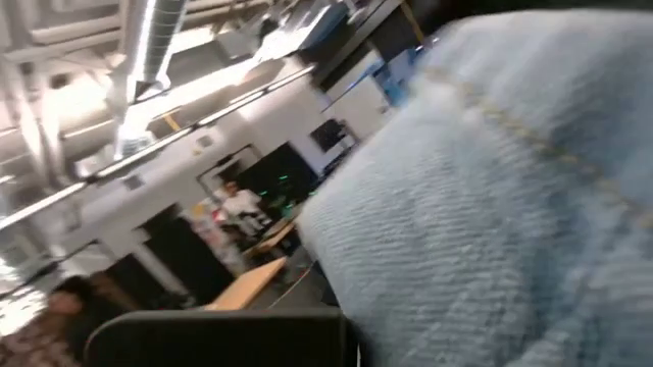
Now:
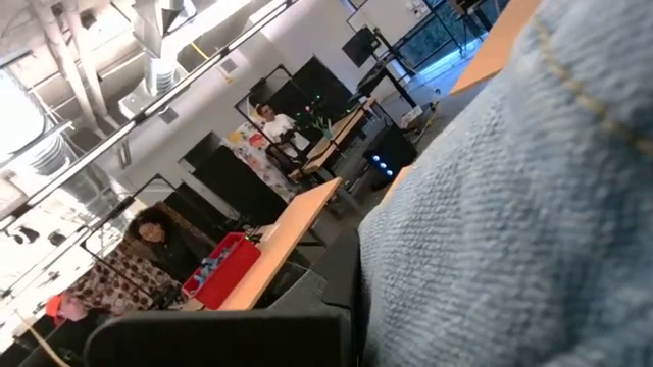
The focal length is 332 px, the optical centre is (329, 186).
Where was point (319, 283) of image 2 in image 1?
on the gripper
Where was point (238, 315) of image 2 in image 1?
on the gripper
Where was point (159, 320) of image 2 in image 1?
on the gripper
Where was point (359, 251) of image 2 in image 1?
on the gripper
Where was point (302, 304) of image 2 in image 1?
on the gripper
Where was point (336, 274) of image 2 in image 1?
on the gripper
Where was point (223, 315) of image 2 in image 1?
on the gripper
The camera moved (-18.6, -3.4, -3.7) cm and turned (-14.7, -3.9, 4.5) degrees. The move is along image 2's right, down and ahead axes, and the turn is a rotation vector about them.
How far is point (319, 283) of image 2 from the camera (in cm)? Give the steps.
Match in image 1: it moves with the camera, so can't triangulate
Depth by eye: about 6.8 cm
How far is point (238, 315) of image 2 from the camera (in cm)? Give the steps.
Match in image 1: it moves with the camera, so can't triangulate
Depth by eye: about 3.6 cm
